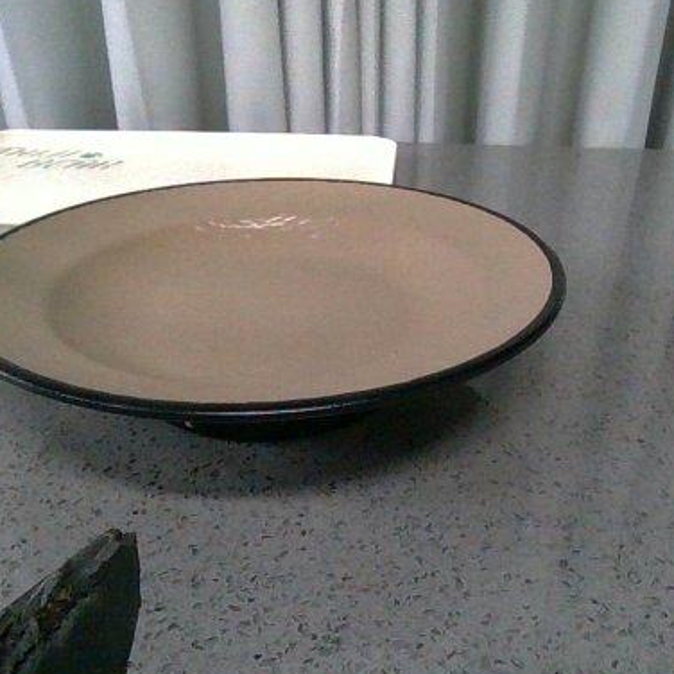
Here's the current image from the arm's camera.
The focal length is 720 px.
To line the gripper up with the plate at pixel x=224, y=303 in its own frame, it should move 65 millimetres to the left and 52 millimetres down.
